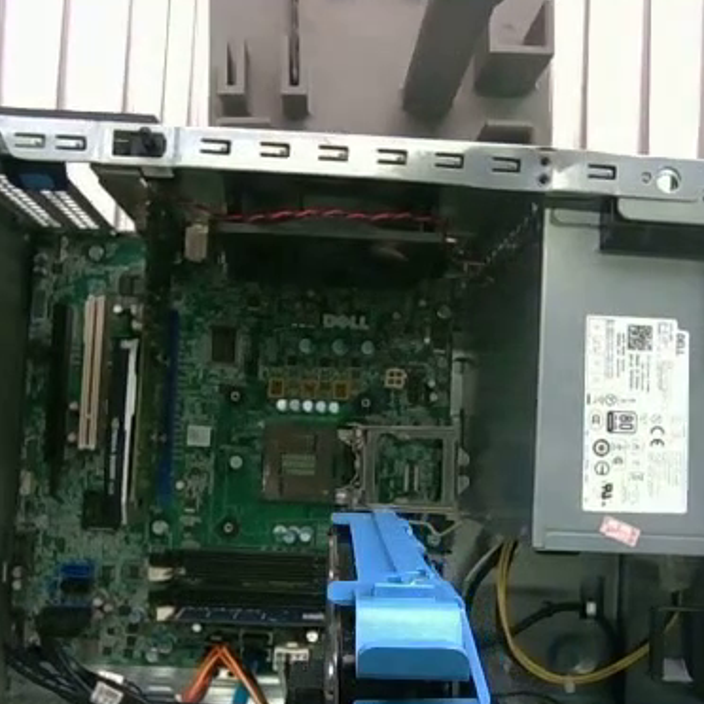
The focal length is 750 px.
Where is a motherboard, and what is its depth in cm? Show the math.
Pixel: (211, 409)
Endpoints: (23, 441), (457, 477)
Apparent span = sqrt((457 - 23)**2 + (477 - 441)**2) = 435 px
Actual span ~ 24.4 cm
Distance from the camera = focal length * actual span / apparent span = 750 * 24.4 / 435 = 42.1 cm
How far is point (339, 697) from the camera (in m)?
0.12
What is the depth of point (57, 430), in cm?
42.1
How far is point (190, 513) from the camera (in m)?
0.43
